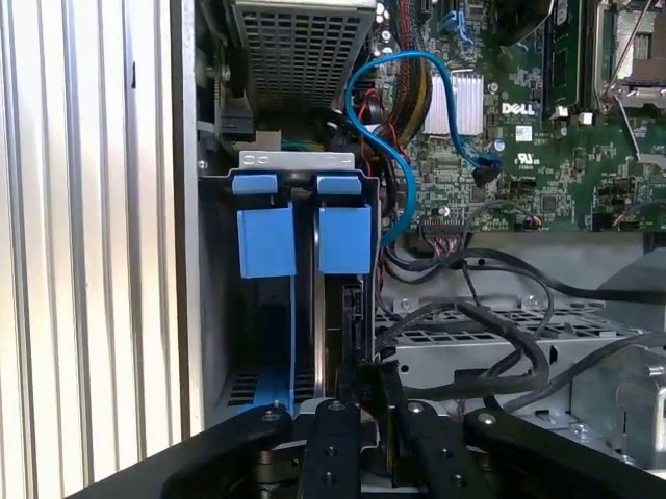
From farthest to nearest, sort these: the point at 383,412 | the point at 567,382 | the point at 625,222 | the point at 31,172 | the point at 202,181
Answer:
the point at 625,222, the point at 31,172, the point at 567,382, the point at 202,181, the point at 383,412

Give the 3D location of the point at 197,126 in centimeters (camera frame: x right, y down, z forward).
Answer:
(-5.0, -4.8, 15.3)

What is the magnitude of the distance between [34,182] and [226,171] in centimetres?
19.5

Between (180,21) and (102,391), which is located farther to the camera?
(102,391)

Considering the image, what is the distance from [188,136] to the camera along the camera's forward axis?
140mm

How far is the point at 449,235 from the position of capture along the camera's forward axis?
0.994 feet

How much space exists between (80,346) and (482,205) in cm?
30.9

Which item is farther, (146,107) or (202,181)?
(146,107)

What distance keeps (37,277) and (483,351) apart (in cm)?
29.9

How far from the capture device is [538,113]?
309 millimetres

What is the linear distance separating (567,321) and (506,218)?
85 millimetres

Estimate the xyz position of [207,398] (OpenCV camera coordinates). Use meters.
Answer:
(-0.050, 0.057, 0.164)

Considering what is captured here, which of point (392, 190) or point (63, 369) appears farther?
point (63, 369)

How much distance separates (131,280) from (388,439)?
24.4 centimetres

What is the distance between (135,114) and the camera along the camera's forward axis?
0.291m

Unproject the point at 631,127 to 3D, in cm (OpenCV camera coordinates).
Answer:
(23.6, -10.1, 32.1)

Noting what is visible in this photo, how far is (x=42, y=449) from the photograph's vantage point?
0.291 metres

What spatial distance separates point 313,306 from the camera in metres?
0.171

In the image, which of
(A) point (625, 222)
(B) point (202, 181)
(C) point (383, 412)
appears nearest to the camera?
(C) point (383, 412)

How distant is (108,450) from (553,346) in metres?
0.311

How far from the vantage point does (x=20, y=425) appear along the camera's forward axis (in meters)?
0.288

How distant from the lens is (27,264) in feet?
0.932

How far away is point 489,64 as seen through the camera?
0.301 metres
